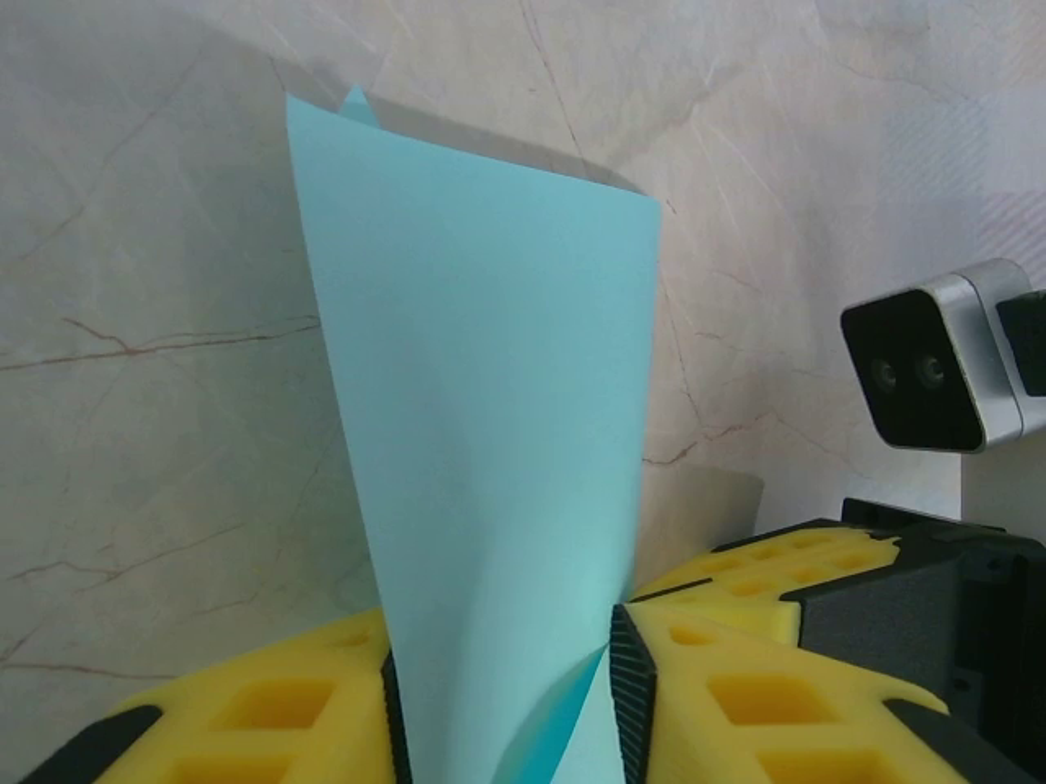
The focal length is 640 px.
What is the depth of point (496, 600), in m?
0.10
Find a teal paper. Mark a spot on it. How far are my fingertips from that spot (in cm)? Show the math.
Where the fingertips would meet: at (519, 636), depth ≈ 9.3 cm
Teal paper: at (484, 286), depth ≈ 9.9 cm
Forward = object depth − fingertip depth = 9.9 − 9.3 = 0.6 cm
Right of the fingertips ≈ -0.5 cm
Down from the fingertips ≈ -5.2 cm
Total distance = √(forward² + right² + down²) = √(0.6² + (-0.5)² + (-5.2)²) = 5.3 cm
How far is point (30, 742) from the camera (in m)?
0.08
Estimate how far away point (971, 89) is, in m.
0.28
